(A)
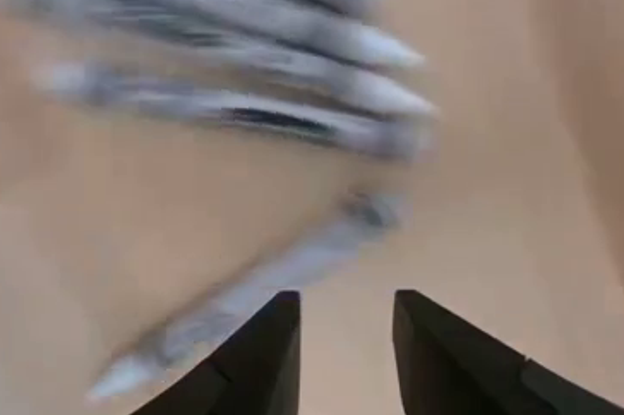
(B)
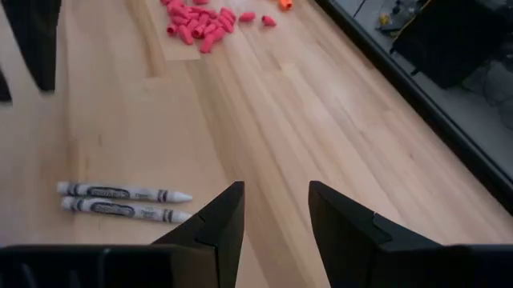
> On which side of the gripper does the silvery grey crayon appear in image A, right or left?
Left.
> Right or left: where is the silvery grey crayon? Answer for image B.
Left.
